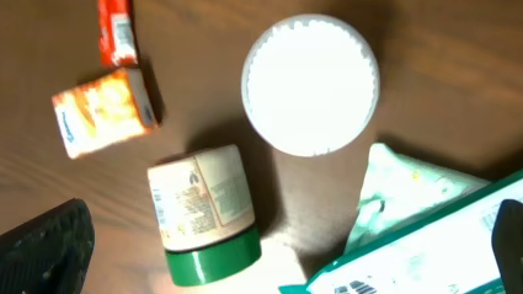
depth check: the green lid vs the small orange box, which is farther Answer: The small orange box is further away.
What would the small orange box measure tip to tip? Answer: It's 7.5 cm long.
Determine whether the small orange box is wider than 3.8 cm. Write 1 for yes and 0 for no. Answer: 1
